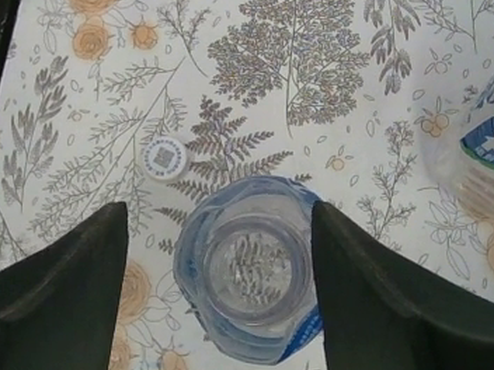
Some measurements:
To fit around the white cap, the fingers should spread 29 mm.
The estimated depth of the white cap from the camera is 352 mm.
